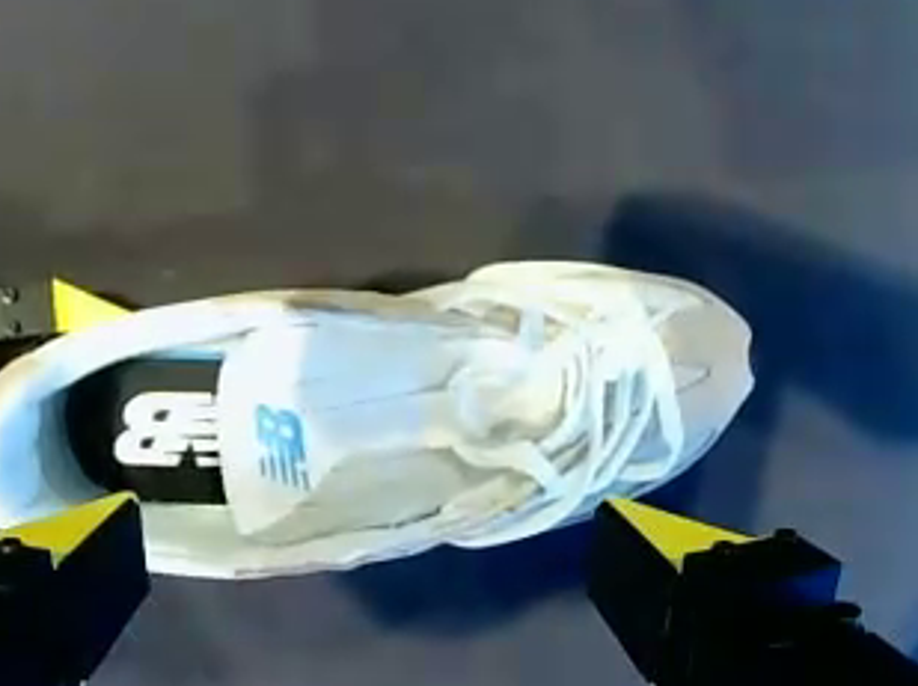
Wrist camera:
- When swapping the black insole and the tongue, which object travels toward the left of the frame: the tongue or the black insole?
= the tongue
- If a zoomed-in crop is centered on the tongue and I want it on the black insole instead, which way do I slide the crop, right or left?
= left
